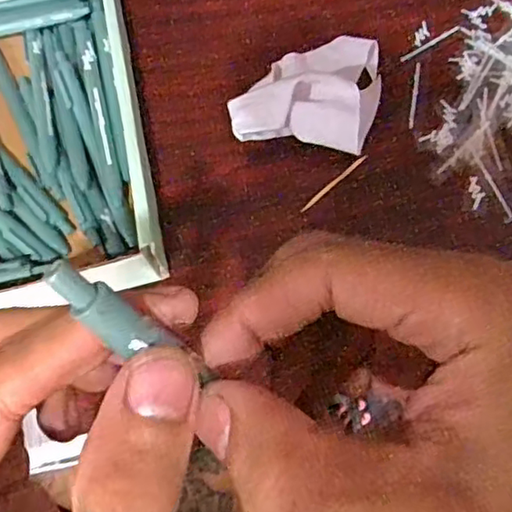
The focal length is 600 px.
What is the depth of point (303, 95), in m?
0.39
